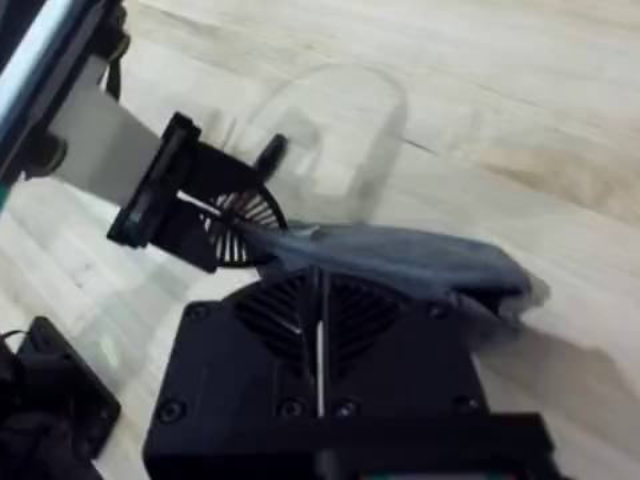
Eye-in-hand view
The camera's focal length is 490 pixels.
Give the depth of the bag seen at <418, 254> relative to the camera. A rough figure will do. 33 cm.
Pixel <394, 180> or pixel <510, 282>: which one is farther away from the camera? Pixel <394, 180>.
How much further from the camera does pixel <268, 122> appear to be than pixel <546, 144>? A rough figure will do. 15 cm.
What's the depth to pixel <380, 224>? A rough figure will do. 43 cm.
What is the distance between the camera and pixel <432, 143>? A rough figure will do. 42 cm.
